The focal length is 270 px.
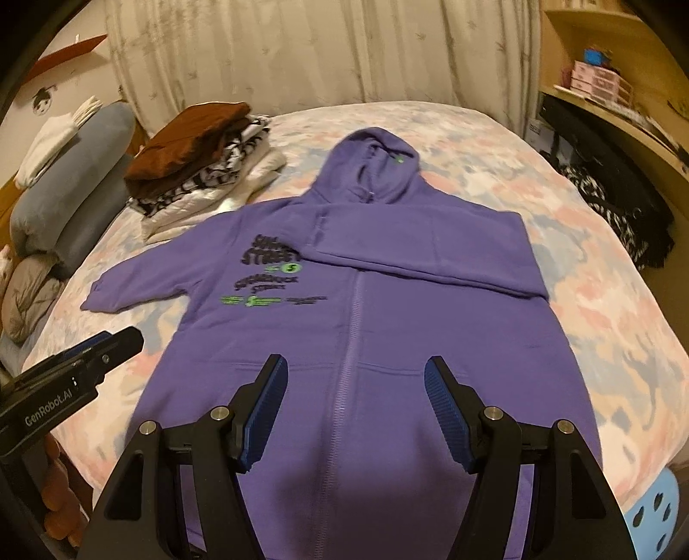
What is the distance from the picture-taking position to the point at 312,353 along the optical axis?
31.7 centimetres

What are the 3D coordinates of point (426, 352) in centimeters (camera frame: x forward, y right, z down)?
(31.2, 9.5, 7.9)

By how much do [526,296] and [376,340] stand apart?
254mm

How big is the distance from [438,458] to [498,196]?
1.941 feet

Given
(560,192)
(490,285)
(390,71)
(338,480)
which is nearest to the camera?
(338,480)

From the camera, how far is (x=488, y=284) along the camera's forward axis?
371 mm

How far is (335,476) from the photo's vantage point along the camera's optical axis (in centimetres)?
21.7

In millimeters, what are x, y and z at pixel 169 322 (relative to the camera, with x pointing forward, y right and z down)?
(360, -291, 55)

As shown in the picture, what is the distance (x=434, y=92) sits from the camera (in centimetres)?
118.2

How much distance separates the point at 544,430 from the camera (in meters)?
0.065

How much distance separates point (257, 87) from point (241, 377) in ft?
5.511

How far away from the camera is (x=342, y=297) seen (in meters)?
0.370

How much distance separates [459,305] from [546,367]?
16.0 centimetres

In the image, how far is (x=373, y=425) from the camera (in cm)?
25.5

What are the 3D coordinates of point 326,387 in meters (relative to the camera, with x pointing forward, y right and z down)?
(0.287, -0.026, 0.112)

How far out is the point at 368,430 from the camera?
25.2 centimetres

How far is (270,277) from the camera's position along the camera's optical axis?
0.399 metres

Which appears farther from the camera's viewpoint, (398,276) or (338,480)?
(398,276)

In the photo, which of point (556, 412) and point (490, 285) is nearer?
point (556, 412)

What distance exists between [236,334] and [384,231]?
29.0 centimetres

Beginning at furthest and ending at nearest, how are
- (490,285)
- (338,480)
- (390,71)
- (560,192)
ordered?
(390,71) > (560,192) > (490,285) > (338,480)

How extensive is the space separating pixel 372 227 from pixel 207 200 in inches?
14.74
